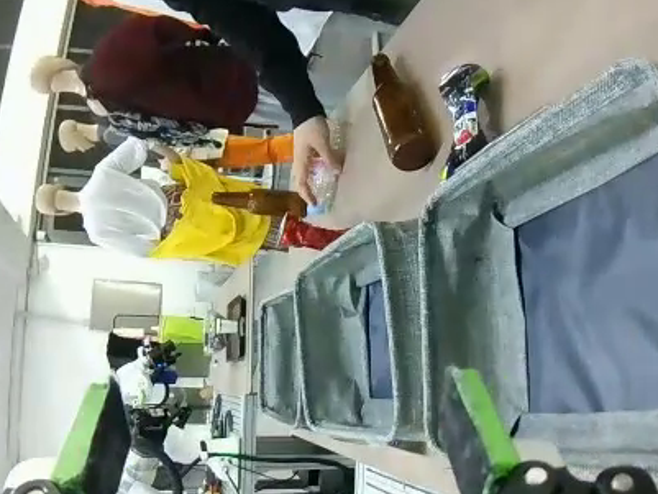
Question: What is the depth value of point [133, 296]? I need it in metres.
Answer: Its depth is about 6.092 metres.

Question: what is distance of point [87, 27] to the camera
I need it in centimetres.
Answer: Point [87, 27] sits about 630.2 centimetres away.

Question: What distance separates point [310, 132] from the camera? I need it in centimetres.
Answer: Its depth is about 96.6 centimetres.

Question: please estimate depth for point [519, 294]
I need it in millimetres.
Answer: 492 millimetres or so.

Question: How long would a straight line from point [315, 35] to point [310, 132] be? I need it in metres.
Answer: About 0.568 metres.

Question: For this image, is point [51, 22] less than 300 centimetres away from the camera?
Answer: no

